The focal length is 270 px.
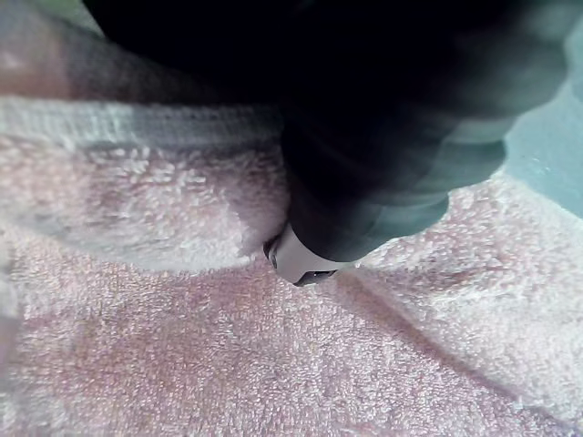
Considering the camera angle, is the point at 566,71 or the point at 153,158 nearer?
the point at 566,71

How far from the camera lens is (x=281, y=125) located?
0.079m

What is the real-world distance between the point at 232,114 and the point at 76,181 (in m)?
0.048

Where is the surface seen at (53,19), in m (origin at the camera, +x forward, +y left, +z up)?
(0.077, 0.069, 0.059)

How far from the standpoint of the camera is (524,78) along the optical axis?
3.6 centimetres

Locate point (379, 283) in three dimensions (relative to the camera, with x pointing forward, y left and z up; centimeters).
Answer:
(11.1, -3.3, -2.2)

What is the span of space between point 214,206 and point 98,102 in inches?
1.59

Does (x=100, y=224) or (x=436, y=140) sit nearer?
(x=436, y=140)

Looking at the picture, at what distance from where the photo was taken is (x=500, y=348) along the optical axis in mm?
108

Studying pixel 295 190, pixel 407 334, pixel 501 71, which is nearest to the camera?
pixel 501 71

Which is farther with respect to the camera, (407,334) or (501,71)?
(407,334)

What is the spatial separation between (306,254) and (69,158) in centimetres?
6.9

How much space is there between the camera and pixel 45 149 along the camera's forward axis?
2.87 inches

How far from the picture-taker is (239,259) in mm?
106

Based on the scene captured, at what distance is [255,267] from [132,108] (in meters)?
0.073

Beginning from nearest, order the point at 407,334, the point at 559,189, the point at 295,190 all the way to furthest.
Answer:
the point at 295,190 → the point at 407,334 → the point at 559,189

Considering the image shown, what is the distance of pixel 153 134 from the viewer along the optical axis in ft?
0.246

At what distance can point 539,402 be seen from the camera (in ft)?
0.370

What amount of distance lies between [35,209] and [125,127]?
0.037 meters

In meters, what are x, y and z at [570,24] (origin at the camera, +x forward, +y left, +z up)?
(0.031, -0.032, 0.024)

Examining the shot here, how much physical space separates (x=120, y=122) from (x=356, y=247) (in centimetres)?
7.0

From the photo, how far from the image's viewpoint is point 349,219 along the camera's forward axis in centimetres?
6.4

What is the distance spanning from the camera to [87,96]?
0.077 m
